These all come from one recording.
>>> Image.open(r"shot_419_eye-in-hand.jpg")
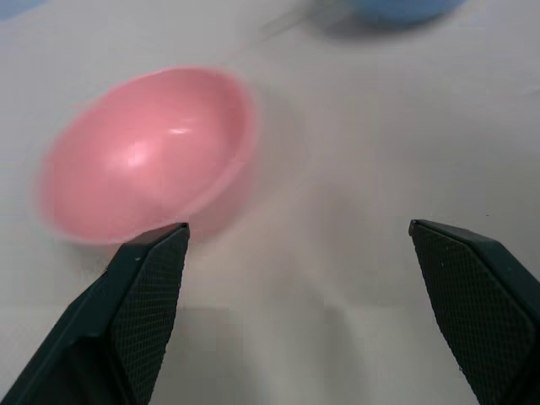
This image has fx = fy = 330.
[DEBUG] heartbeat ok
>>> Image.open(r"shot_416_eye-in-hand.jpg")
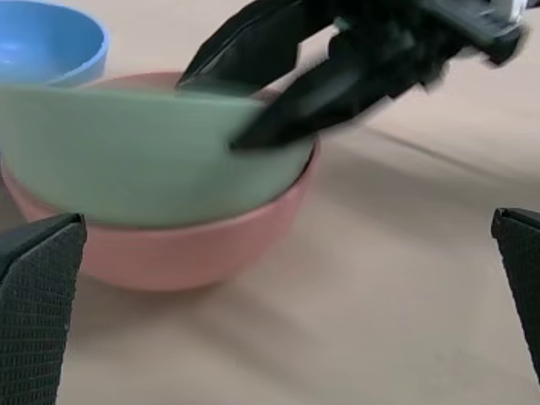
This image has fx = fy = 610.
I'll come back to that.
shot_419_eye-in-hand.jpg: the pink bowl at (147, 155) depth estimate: 258 millimetres
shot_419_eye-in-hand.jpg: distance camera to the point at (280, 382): 163 millimetres
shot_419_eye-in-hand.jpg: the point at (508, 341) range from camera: 62 millimetres
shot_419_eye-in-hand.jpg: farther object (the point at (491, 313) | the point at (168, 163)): the point at (168, 163)
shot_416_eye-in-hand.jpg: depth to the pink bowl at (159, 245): 218 millimetres
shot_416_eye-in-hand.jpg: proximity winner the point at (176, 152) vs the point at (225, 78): the point at (176, 152)
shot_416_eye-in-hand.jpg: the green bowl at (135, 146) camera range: 194 millimetres
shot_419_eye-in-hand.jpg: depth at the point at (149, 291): 72 millimetres
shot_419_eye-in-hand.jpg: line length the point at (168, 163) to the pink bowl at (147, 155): 20 millimetres
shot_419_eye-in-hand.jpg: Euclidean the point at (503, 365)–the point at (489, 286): 15 millimetres
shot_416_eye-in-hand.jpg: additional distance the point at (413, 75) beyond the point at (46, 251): 128 millimetres
